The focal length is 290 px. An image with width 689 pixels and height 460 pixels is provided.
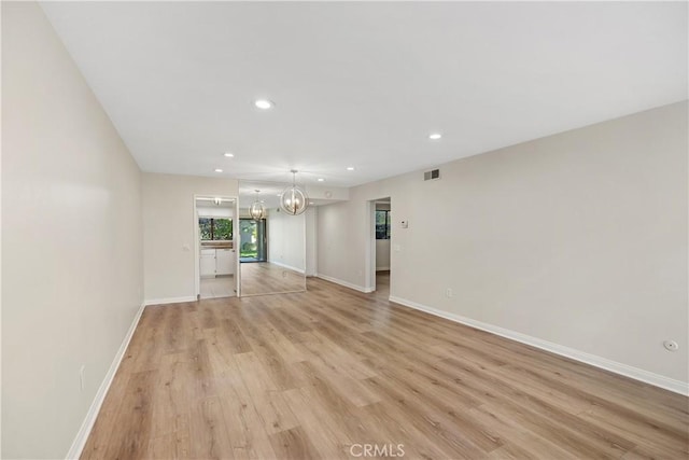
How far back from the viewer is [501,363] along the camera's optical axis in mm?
3115

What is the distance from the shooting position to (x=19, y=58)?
1.26m

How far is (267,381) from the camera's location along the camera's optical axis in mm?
2721

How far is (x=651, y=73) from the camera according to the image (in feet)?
6.86

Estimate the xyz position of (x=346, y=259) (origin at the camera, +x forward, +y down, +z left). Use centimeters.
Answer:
(753, 75, -4)

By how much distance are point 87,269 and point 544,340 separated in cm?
454

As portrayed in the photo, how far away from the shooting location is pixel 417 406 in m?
2.34

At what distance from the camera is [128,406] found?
7.61 ft

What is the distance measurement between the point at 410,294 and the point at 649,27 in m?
4.52

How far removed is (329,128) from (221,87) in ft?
3.94

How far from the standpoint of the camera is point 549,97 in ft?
7.98

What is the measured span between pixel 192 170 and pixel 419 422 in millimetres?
5205

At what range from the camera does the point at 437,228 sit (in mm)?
4922

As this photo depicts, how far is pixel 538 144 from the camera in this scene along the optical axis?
3535 millimetres

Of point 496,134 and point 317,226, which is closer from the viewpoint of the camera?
point 496,134

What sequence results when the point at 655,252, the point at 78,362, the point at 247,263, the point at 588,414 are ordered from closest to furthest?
the point at 78,362, the point at 588,414, the point at 655,252, the point at 247,263

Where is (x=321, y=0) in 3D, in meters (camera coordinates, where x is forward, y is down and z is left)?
(1.40, -1.10, 0.11)

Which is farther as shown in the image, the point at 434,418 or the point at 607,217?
the point at 607,217

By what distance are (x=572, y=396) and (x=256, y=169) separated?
507 cm

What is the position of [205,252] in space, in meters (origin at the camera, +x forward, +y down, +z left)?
(8.59, 0.66, 4.08)

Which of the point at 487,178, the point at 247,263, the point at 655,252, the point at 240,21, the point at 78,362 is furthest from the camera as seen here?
the point at 247,263

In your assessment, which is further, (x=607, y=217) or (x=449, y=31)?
(x=607, y=217)

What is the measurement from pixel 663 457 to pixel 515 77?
2.66 m
